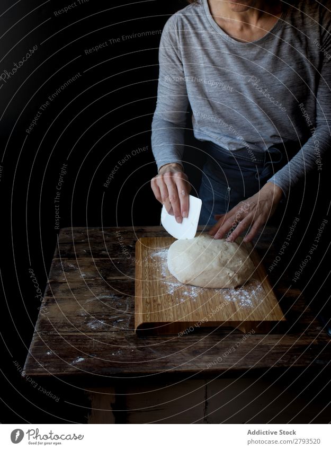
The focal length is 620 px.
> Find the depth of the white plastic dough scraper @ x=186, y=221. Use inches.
69.9
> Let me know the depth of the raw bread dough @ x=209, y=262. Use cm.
166.6
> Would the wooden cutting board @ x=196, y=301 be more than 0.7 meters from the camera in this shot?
Yep
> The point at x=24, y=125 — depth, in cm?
203.0
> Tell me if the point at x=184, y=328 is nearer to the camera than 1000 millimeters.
Nope
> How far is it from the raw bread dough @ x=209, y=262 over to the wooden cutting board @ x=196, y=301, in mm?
116
